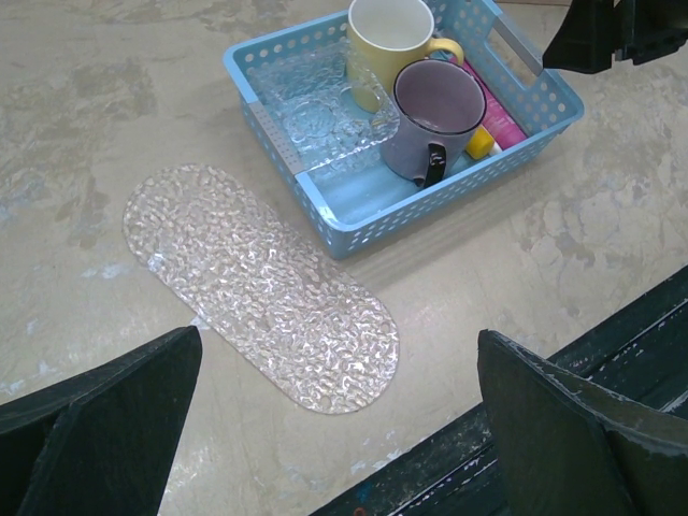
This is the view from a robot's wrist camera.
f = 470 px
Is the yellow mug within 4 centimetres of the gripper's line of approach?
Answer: no
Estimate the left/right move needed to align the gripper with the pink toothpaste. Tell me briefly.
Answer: Close to 15.7 centimetres to the right.
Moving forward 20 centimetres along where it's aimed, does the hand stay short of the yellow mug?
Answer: yes
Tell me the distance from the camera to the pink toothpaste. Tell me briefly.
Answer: Close to 50.4 centimetres.
